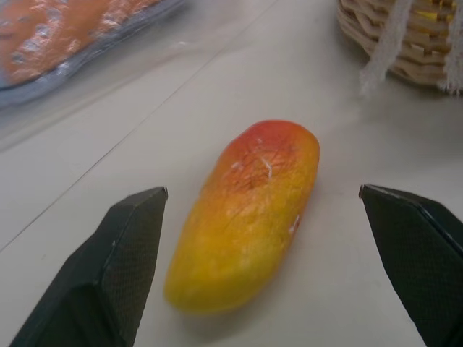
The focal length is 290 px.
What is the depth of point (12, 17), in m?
0.30
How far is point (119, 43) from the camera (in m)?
0.31
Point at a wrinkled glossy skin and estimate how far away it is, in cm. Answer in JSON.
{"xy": [243, 220], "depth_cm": 12.8}
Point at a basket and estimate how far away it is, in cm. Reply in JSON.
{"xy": [420, 61], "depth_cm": 17.9}
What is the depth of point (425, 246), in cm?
6.8
